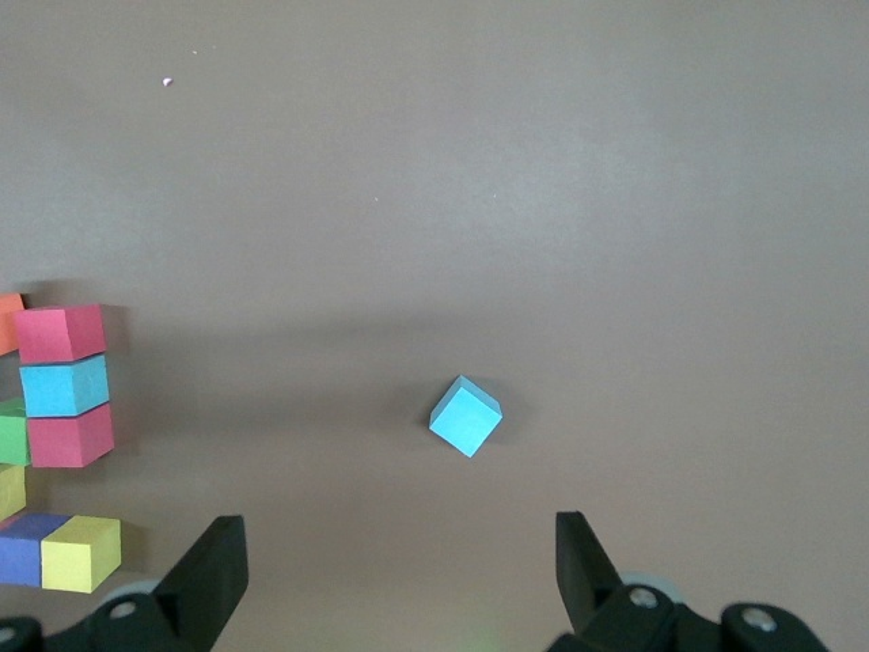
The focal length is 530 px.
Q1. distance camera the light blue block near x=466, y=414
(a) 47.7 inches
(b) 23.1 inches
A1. (b) 23.1 inches

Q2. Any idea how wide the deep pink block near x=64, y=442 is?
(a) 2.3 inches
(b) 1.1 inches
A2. (a) 2.3 inches

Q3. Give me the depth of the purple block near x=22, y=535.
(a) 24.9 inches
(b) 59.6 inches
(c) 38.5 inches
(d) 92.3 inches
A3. (a) 24.9 inches

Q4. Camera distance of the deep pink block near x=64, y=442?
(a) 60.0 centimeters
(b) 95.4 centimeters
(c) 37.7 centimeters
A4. (a) 60.0 centimeters

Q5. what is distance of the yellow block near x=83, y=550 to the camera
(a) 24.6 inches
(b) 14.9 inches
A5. (a) 24.6 inches

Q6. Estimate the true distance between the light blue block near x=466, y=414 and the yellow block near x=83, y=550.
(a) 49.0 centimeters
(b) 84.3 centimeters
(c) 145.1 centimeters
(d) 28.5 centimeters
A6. (a) 49.0 centimeters

